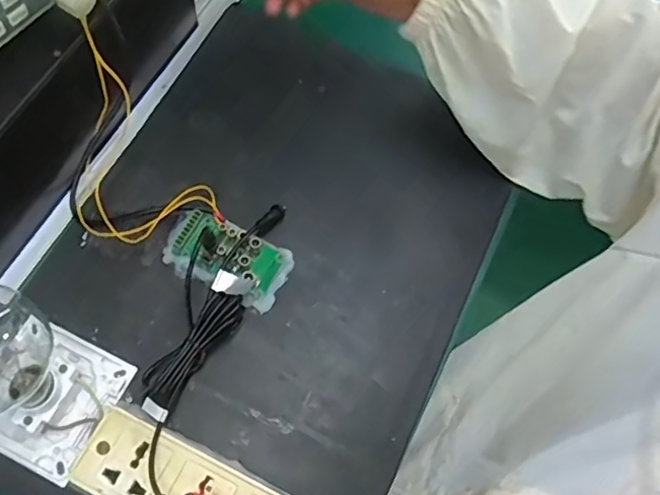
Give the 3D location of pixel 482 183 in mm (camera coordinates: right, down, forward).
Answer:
(123, -52, 497)

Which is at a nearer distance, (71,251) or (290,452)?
(290,452)

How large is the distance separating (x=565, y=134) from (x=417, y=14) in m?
0.140

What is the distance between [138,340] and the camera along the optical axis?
414 mm

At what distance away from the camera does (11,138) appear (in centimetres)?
52.5

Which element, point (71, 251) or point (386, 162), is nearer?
point (71, 251)

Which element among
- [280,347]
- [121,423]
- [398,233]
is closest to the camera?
[121,423]

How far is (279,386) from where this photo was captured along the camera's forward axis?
40.7 centimetres

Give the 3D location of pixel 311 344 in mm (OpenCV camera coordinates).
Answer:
(-14, 70, 423)

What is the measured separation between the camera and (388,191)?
1.622 feet

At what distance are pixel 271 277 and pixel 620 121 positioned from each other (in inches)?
10.78

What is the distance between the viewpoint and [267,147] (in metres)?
0.504

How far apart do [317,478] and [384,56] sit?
1.162 ft

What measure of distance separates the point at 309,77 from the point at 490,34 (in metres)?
0.166

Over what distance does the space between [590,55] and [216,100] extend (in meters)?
0.289

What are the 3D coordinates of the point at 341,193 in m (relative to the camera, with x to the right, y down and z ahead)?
(0.008, -0.044, 0.488)

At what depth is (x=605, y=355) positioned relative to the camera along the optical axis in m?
0.380

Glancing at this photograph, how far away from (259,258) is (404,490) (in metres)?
0.227

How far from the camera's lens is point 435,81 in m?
0.468

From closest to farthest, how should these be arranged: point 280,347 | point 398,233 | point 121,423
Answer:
1. point 121,423
2. point 280,347
3. point 398,233

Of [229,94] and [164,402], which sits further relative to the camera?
[229,94]

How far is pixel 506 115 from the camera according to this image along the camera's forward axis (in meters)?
0.454

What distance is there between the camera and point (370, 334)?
43.3 centimetres
